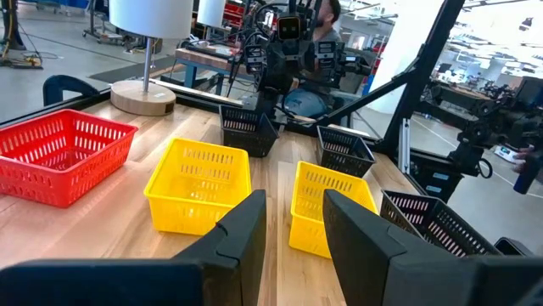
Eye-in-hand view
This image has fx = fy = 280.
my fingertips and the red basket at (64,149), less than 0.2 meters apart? no
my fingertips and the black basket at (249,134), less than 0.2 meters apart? no
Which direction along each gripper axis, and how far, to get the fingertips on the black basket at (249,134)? 0.058 meters left, 0.089 meters down, 0.421 meters forward
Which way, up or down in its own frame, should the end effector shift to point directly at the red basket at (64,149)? down
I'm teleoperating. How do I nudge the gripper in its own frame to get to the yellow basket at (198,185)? 0.122 meters left, 0.126 meters down, 0.274 meters forward
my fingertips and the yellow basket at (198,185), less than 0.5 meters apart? yes
